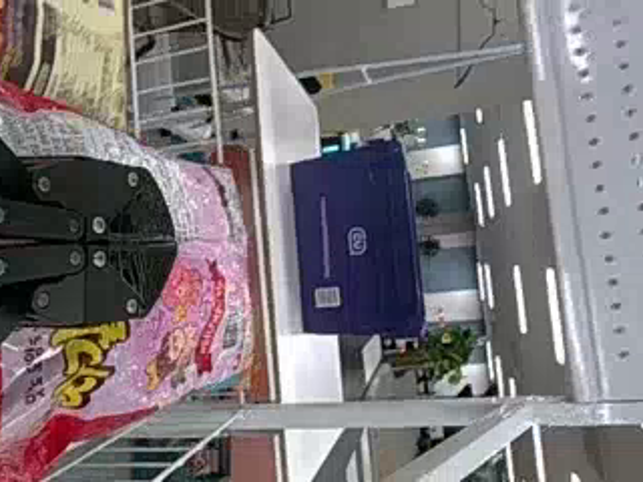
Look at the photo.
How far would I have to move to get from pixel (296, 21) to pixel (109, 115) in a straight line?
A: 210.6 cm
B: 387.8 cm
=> A
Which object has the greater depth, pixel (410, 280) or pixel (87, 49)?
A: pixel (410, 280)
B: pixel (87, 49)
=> A
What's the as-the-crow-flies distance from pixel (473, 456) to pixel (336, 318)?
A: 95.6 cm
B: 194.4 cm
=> A
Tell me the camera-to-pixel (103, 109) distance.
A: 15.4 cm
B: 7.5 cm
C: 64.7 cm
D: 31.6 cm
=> D
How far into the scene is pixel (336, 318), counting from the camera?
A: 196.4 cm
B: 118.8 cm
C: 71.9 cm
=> B
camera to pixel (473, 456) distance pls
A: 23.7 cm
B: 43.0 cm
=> A
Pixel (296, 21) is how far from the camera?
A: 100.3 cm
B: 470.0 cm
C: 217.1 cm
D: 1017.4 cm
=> C
